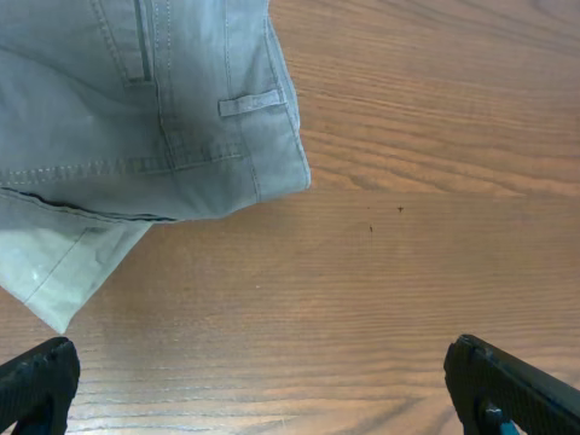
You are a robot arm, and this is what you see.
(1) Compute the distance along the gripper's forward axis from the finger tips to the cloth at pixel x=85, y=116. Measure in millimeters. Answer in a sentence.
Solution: Looking down the gripper's axis, the fingertips are behind the cloth at pixel x=85, y=116 by 129 mm.
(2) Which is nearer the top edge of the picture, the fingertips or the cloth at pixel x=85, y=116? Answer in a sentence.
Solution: The cloth at pixel x=85, y=116 is nearer the top of the picture than the fingertips.
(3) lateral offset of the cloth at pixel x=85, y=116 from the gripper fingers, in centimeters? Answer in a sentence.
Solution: Measured sideways from the fingers, the position of the cloth at pixel x=85, y=116 is 9.0 cm left.
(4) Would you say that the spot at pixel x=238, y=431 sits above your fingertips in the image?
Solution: No.
